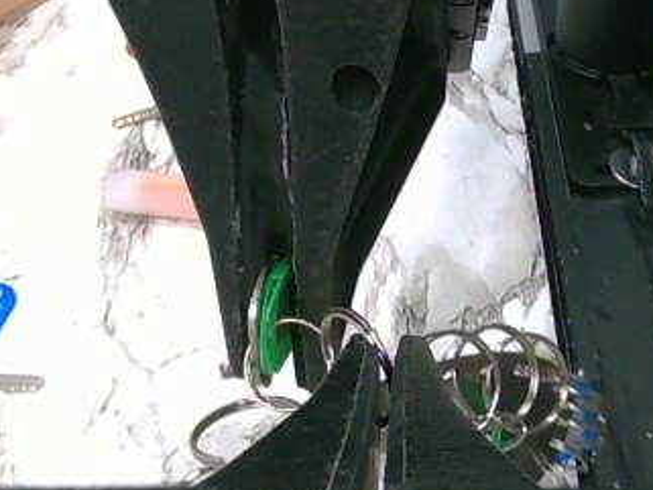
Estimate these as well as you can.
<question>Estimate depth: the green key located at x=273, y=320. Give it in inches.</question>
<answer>around 6.3 inches</answer>
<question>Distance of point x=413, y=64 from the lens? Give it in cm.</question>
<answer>around 16.0 centimeters</answer>
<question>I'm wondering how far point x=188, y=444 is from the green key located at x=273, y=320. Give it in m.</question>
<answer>around 0.183 meters</answer>
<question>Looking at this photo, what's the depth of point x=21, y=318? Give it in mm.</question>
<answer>around 377 millimeters</answer>
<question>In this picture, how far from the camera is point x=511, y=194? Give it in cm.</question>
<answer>around 38.4 centimeters</answer>
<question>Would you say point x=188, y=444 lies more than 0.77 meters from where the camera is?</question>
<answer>no</answer>
